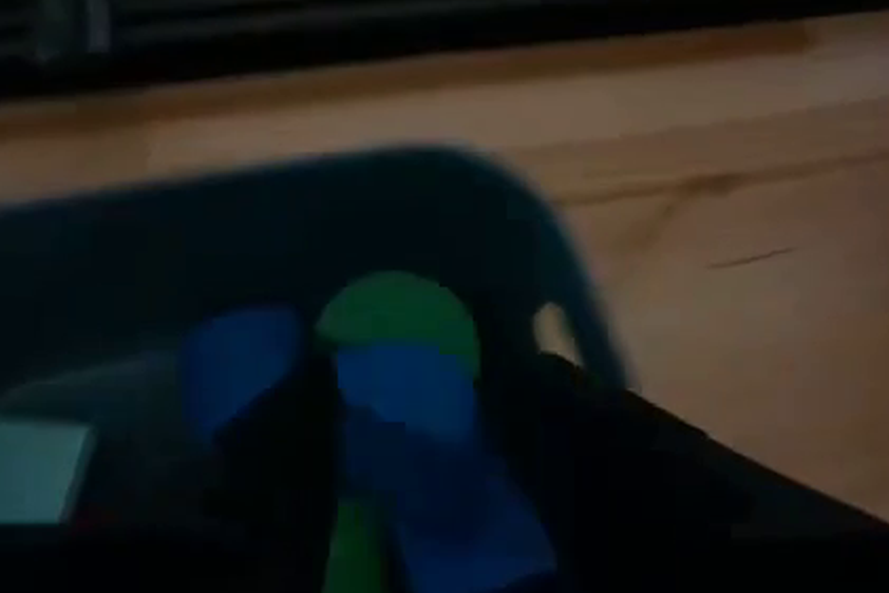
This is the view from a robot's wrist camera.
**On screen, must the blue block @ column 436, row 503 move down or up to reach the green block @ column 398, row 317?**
up

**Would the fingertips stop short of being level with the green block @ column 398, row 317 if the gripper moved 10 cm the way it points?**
no

